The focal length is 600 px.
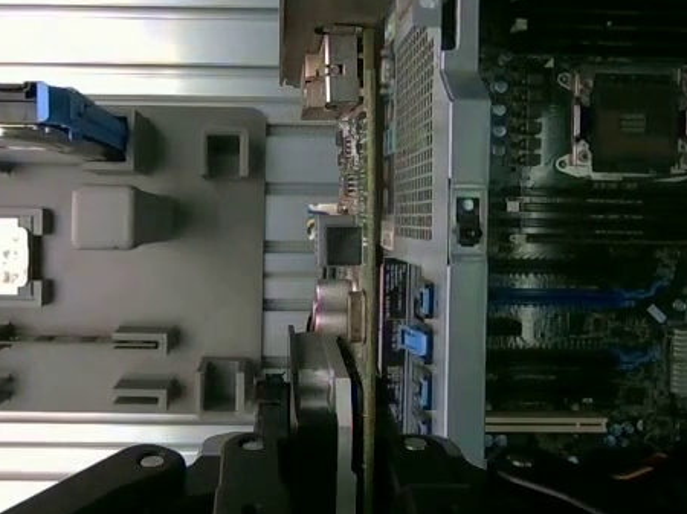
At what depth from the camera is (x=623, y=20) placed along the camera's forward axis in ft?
1.321

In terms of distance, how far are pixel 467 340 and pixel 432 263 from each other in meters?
0.039

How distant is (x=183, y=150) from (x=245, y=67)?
2.76 inches

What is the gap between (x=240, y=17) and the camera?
0.396 meters

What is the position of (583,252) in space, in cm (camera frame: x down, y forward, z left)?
(-0.4, 41.1, -15.8)

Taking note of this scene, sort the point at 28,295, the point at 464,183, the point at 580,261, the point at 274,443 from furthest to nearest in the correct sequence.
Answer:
the point at 580,261, the point at 28,295, the point at 464,183, the point at 274,443

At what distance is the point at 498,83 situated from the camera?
0.394 m

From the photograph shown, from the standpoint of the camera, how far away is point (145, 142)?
37.6 centimetres

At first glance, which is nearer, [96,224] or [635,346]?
[96,224]

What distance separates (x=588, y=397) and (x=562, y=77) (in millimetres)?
213

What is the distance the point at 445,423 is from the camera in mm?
255

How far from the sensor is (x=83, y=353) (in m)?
0.395

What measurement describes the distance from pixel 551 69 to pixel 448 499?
368 mm

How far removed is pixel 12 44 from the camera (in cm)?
38.1

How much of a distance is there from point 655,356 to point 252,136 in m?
0.307

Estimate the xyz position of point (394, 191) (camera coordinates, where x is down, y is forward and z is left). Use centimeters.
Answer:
(-4.0, 36.3, -3.0)

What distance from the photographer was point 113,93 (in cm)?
39.1

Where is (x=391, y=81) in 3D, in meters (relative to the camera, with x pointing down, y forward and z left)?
(-0.108, 0.366, -0.029)

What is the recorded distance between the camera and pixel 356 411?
123mm

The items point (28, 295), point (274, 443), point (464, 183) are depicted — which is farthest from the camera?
point (28, 295)

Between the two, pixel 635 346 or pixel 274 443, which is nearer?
pixel 274 443

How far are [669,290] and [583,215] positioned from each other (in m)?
0.078

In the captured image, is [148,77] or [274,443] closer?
[274,443]
